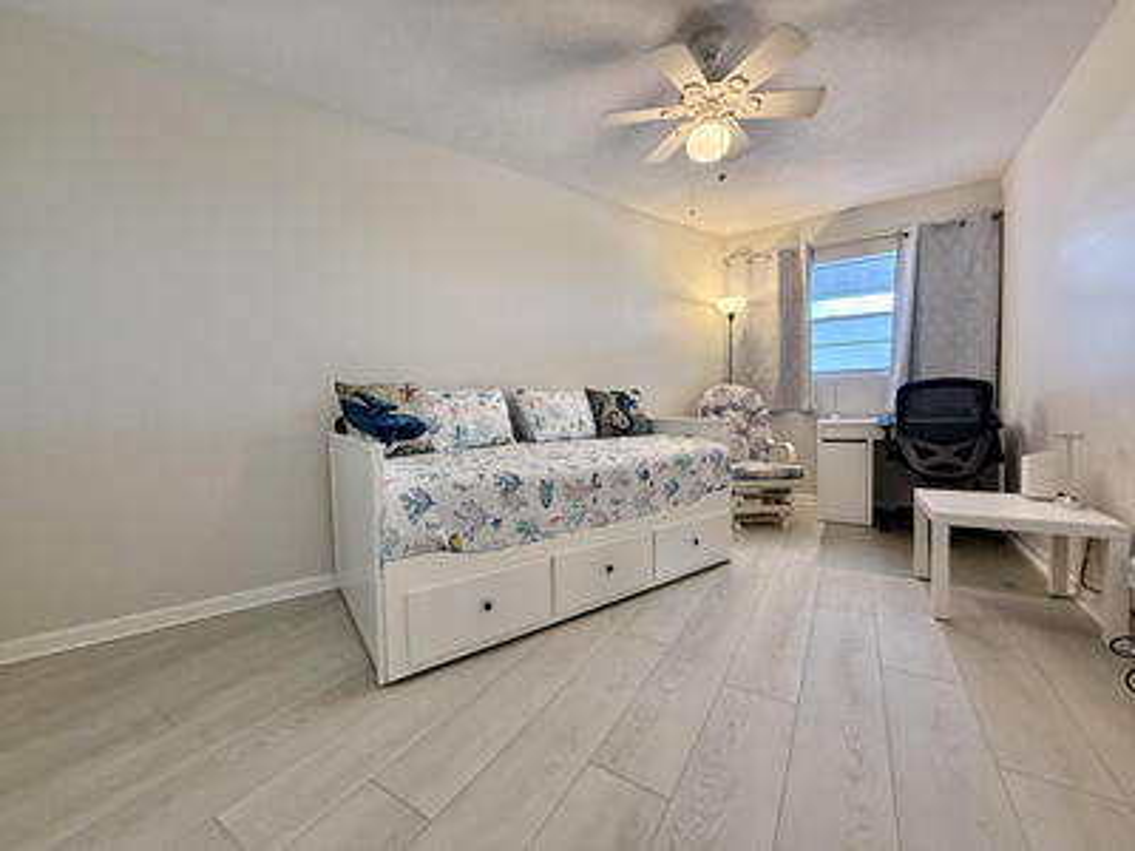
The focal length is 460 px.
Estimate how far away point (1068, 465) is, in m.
2.028
